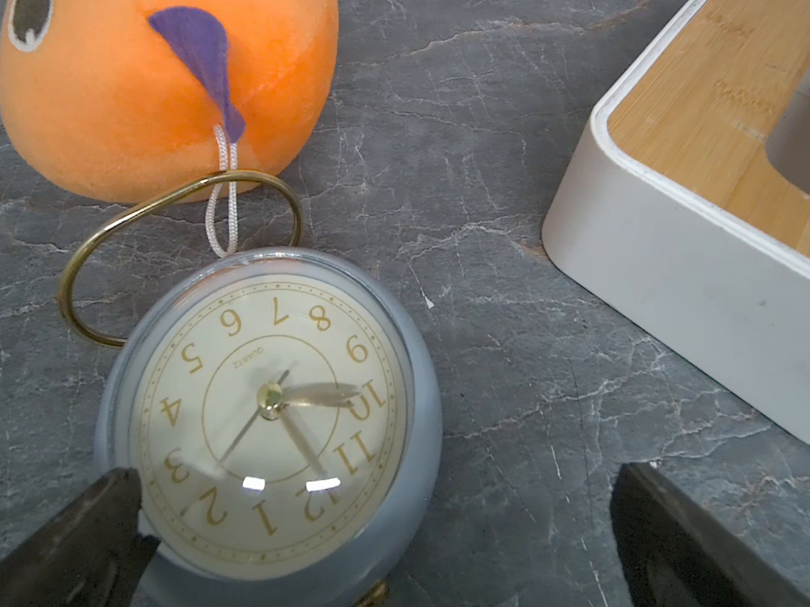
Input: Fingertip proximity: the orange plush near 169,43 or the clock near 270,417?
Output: The clock.
